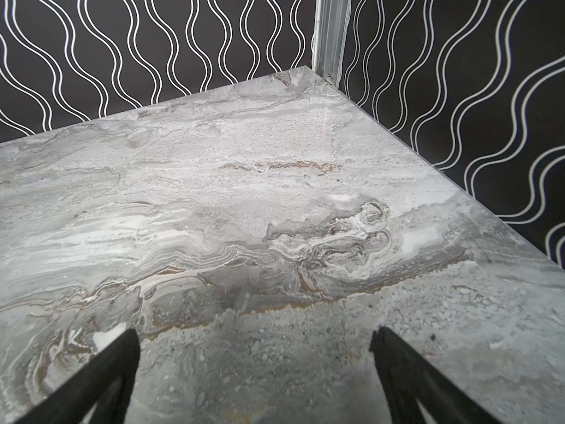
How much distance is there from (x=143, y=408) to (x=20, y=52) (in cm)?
43.3

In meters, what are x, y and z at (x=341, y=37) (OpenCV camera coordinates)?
(0.084, -0.239, 0.354)

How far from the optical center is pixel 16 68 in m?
0.29

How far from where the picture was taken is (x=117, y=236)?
199mm

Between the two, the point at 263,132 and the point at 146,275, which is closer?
the point at 146,275

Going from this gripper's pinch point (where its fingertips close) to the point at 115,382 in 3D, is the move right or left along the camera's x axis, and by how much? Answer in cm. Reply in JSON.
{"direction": "left", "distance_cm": 4.3}

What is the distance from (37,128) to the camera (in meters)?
0.33

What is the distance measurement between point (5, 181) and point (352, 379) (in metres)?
0.40

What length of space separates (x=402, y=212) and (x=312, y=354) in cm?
13.8

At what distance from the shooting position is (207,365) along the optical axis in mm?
141

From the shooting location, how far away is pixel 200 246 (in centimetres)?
19.4

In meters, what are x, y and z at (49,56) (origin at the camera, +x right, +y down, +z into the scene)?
(-0.325, -0.203, 0.298)

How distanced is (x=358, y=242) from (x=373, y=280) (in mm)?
31

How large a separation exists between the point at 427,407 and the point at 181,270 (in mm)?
161

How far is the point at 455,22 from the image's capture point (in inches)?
8.71

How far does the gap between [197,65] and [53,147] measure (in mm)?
246

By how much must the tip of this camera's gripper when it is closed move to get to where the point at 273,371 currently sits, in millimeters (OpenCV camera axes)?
(2, 38, 45)

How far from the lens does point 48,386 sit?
0.13 m

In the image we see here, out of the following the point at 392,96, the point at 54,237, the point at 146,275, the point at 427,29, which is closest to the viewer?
the point at 146,275

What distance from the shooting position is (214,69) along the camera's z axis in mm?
411

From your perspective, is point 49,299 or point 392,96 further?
point 392,96

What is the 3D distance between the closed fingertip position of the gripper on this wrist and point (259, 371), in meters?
0.06

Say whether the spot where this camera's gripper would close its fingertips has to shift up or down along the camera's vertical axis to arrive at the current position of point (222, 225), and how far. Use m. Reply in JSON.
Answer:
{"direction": "up", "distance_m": 0.038}

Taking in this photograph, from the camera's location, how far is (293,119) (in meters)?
0.33

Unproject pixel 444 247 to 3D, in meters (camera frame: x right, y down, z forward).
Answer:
(0.125, 0.026, 0.197)

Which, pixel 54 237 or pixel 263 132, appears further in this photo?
pixel 263 132

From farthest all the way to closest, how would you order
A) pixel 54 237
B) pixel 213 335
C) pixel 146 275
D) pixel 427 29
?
1. pixel 427 29
2. pixel 54 237
3. pixel 146 275
4. pixel 213 335
